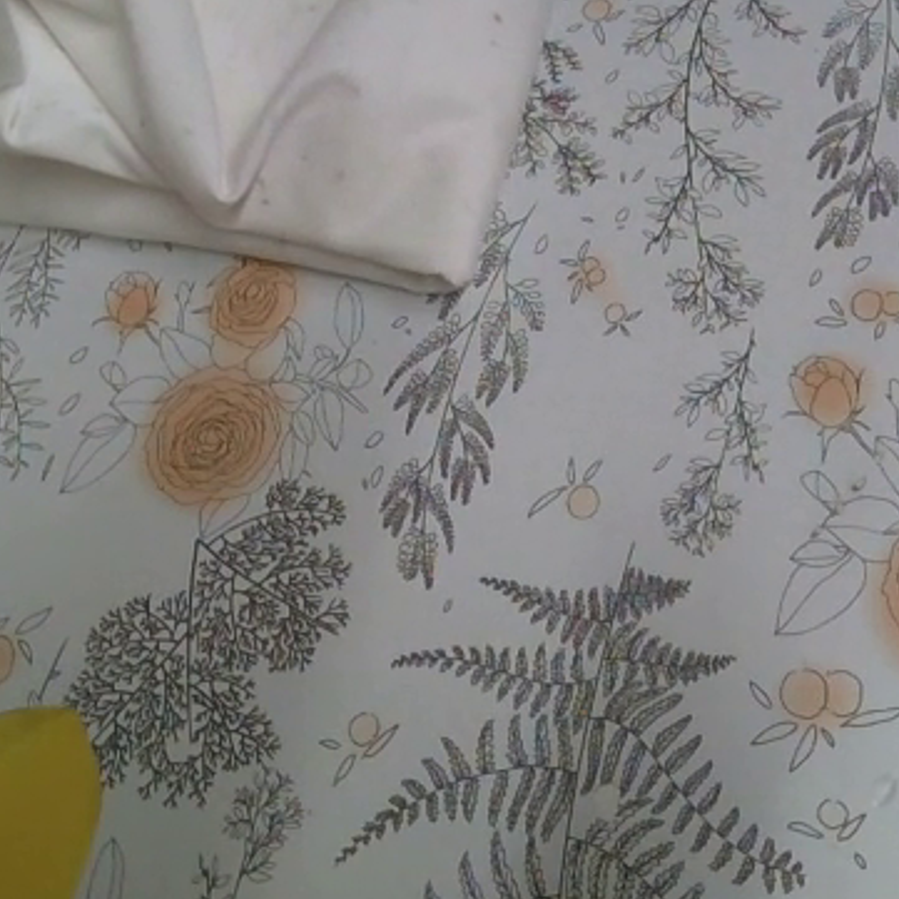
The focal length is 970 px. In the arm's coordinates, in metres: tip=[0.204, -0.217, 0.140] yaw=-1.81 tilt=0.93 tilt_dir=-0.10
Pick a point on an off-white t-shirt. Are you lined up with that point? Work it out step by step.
Off-white t-shirt: at (197, 18)
Spot straight below the gripper: (684, 817)
Offset right in the picture ≈ -0.122 m
Offset up in the picture ≈ 0.214 m
Picture right, in the arm's axes = (cos(yaw), sin(yaw)) = (cos(-1.81), sin(-1.81)) = (-0.237, -0.972)
Picture up, in the arm's axes = (-sin(yaw), cos(yaw)) = (0.972, -0.237)
Move = offset right × picture right + offset up × picture up = -0.122 × (-0.237, -0.972) + 0.214 × (0.972, -0.237) = (0.237, 0.068) m
Target = tip + move = (0.204, -0.217) + (0.237, 0.068) = (0.441, -0.149) m
Distance to move = √(0.237² + 0.068²) = 0.247 m
Lined up (within 0.02 m)? 0.247 ≥ 0.02, so no
